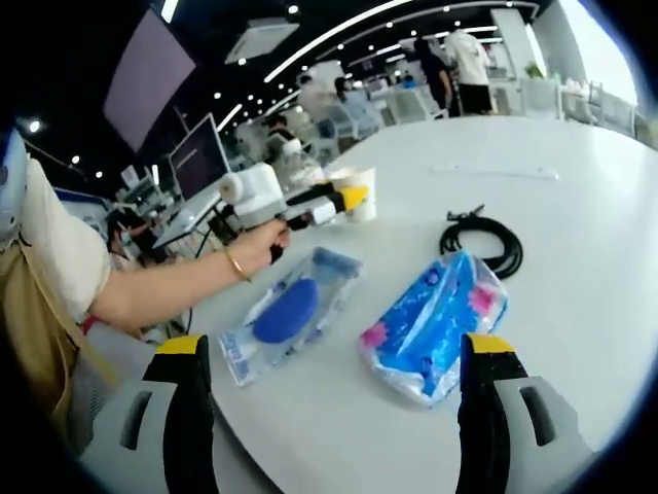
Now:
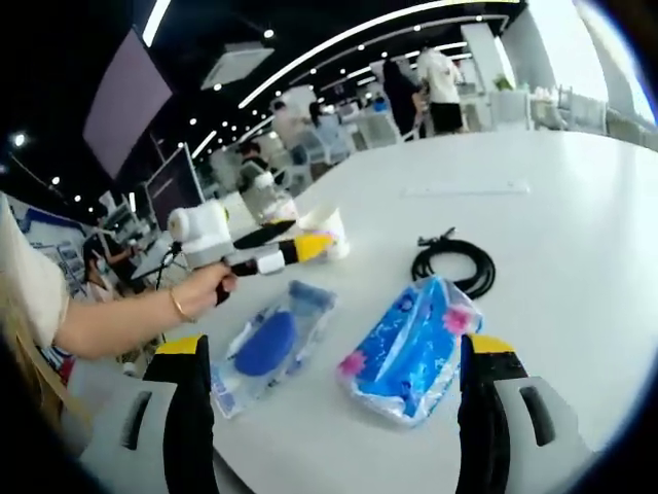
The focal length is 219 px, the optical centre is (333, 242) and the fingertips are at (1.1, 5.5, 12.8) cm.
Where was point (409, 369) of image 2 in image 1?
[431, 345]
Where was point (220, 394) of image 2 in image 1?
[235, 361]
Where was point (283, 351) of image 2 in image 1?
[303, 319]
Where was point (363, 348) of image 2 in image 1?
[386, 320]
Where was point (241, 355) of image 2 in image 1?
[259, 322]
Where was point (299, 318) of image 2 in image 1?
[322, 286]
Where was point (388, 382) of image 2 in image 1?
[409, 357]
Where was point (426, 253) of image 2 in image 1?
[454, 228]
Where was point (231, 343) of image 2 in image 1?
[251, 309]
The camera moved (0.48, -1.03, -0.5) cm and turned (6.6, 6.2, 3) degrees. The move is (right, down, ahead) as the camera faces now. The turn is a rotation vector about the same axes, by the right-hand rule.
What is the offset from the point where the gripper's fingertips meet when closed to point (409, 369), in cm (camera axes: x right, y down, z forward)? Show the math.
Same point in image 1: (431, 345)
Lens distortion: too large to triangulate
Depth ≈ 15.6 cm
Right of the camera ≈ 6.5 cm
Down from the camera ≈ 10.8 cm
Offset = (right, down, depth) - fingertips = (6.5, 10.8, 15.6) - (1.1, 5.5, 12.8) = (5.4, 5.3, 2.8) cm
If I closed now, would that point be between the fingertips? no
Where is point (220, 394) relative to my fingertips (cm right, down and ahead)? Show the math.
Same point in image 1: (235, 361)
Lens distortion: too large to triangulate
Depth ≈ 19.4 cm
Right of the camera ≈ -14.0 cm
Down from the camera ≈ 18.8 cm
Offset = (right, down, depth) - fingertips = (-14.0, 18.8, 19.4) - (1.1, 5.5, 12.8) = (-15.1, 13.3, 6.6) cm
If I closed now, would that point be between the fingertips? no
